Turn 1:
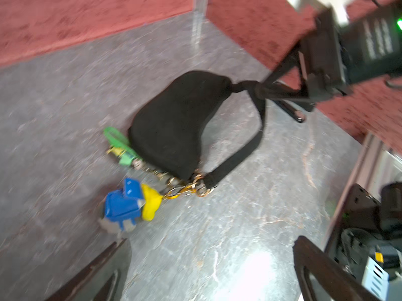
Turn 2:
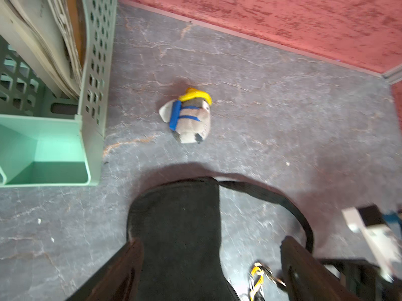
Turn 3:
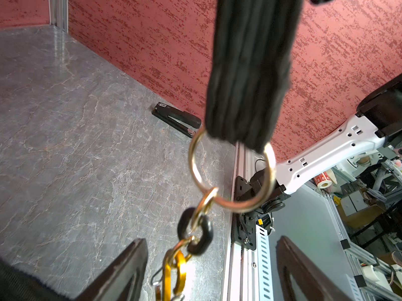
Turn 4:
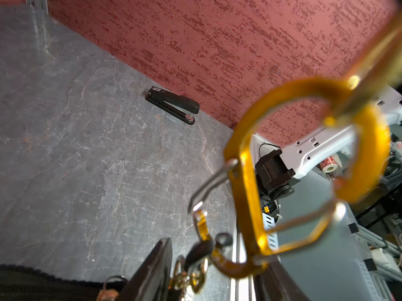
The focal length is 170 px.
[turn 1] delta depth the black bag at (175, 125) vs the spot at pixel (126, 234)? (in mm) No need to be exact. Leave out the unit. 62
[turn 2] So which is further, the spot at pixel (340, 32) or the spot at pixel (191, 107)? spot at pixel (340, 32)
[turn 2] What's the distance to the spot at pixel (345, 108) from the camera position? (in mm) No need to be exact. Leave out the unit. 442
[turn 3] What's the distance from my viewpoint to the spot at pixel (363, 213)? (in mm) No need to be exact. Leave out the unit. 2195
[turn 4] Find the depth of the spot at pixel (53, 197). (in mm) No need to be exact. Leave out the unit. 269
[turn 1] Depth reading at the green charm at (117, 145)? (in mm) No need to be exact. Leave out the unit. 323
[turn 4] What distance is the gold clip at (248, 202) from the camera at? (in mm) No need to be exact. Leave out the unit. 75
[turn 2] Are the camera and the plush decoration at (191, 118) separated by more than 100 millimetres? yes
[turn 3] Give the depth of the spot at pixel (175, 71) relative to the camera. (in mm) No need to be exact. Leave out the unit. 615
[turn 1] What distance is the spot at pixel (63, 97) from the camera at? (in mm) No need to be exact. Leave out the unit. 378
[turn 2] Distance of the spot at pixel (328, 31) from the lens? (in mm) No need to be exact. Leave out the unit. 410
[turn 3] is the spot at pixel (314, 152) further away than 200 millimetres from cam yes
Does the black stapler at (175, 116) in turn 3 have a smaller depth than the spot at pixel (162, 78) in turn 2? no
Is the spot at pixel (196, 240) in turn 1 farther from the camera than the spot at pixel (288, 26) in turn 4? no
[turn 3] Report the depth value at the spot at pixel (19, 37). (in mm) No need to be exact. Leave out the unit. 458
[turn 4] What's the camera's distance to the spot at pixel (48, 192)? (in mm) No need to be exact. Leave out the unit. 269
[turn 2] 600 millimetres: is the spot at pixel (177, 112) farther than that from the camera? no
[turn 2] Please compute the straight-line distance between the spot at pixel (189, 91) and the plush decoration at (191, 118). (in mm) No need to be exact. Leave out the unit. 50
